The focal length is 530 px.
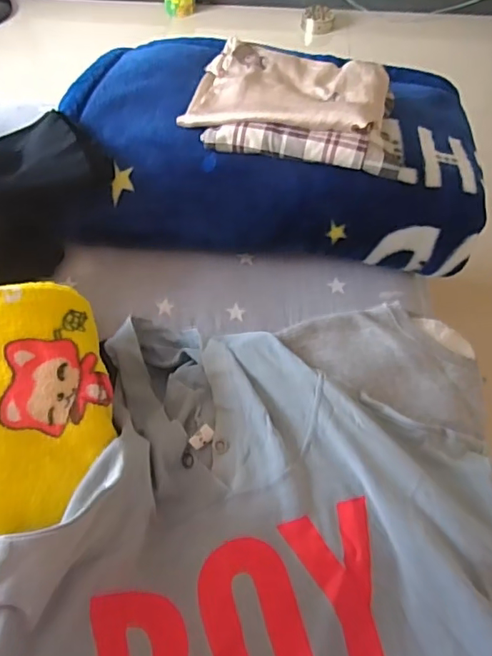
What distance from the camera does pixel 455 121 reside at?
897mm

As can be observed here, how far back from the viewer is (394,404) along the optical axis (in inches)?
23.53

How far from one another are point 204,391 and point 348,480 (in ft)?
0.62

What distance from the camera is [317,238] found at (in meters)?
0.77

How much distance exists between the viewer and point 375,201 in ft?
2.44

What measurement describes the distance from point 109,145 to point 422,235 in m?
0.48

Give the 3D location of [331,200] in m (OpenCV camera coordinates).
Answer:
(0.121, -0.182, 0.744)

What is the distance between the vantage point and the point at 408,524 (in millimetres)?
510

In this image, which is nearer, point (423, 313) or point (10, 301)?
point (10, 301)

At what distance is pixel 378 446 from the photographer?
548 millimetres

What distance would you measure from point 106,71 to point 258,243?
434 mm

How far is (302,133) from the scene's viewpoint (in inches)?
28.66

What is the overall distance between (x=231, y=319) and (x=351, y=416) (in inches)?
10.95

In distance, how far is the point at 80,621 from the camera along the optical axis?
444mm

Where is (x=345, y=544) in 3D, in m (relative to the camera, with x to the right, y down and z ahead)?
(0.094, 0.205, 0.514)

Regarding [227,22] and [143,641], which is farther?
[227,22]

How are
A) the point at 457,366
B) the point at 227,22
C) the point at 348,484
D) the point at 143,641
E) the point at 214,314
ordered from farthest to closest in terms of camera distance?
the point at 227,22 > the point at 214,314 > the point at 457,366 > the point at 348,484 > the point at 143,641

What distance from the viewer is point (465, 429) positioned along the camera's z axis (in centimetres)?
60.7

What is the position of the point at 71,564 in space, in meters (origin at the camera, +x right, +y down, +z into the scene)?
(-0.147, 0.198, 0.450)

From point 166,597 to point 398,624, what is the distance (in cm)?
21.8

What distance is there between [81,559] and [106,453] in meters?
0.09

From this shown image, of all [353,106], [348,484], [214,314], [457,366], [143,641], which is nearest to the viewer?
[143,641]

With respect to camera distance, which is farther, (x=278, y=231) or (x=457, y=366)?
(x=278, y=231)
